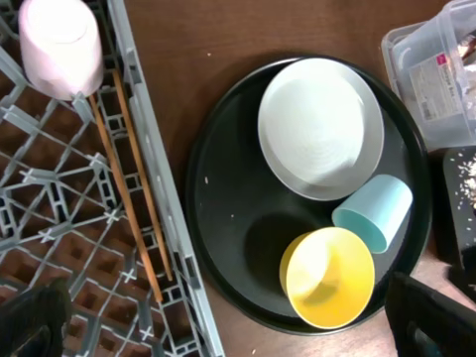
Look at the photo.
Find x, y, z, in cm, such that the blue cup is at the fingertip point plus (x, y, z) along the camera axes x right, y up, z backward. (16.5, -0.8, -28.2)
